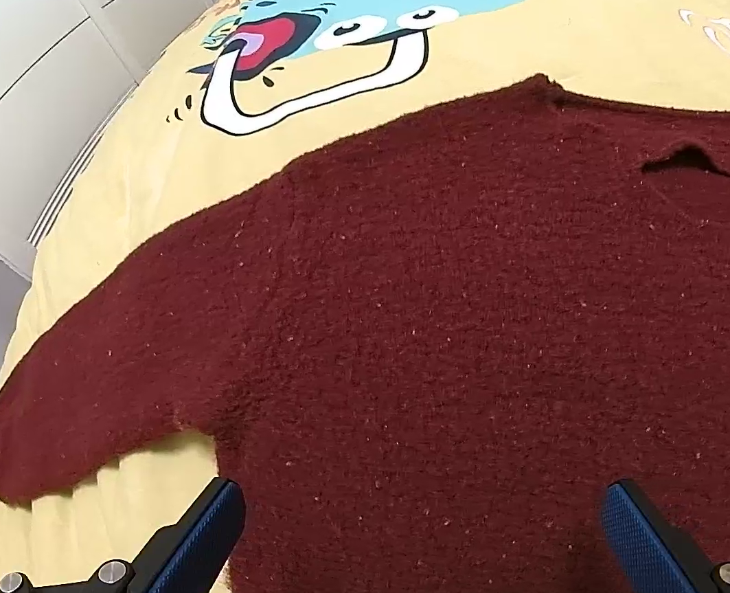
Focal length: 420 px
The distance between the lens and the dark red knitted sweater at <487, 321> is 7.0 in.
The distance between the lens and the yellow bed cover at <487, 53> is 12.2 in.
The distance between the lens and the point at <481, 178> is 8.5 in.
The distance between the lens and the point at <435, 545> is 5.6 in.
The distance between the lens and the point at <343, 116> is 12.4 in.
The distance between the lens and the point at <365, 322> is 7.7 in.
